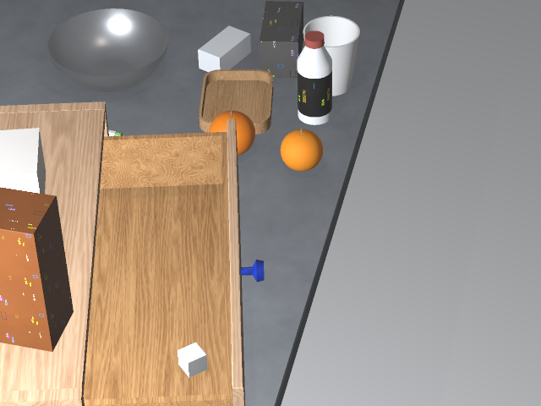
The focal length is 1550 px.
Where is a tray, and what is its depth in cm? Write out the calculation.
Location: (237, 96)
Edge pixels: (201, 100), (272, 102)
Span in pixels = √((272 − 201)² + (102 − 100)²) = 71 px
Real span ≈ 11.3 cm
Distance = focal length × real span ÷ span in pixels = 1550 × 11.3 ÷ 71 = 246.7 cm
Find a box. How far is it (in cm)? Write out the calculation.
Location: (224, 50)
Edge pixels: (201, 68), (247, 33)
Span in pixels = √((247 − 201)² + (68 − 33)²) = 58 px
Real span ≈ 9.7 cm
Distance = focal length × real span ÷ span in pixels = 1550 × 9.7 ÷ 58 = 259.2 cm
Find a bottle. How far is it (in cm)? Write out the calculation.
Location: (314, 80)
Edge pixels: (297, 77), (331, 77)
Span in pixels = 331 − 297 = 34 px
Real span ≈ 5.2 cm
Distance = focal length × real span ÷ span in pixels = 1550 × 5.2 ÷ 34 = 237.1 cm
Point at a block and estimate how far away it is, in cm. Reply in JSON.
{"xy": [22, 160], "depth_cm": 183.9}
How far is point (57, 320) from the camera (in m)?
1.687
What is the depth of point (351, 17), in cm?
265.3
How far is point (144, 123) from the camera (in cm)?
243.5
